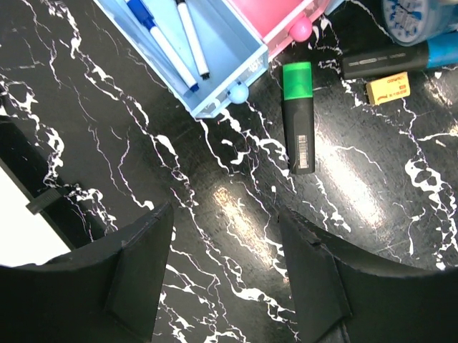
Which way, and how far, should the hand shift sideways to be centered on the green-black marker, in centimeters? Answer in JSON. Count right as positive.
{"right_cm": 6.6}

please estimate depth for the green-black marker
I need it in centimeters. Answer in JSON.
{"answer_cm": 26.5}

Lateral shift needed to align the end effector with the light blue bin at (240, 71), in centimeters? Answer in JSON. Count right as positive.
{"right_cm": 0.9}

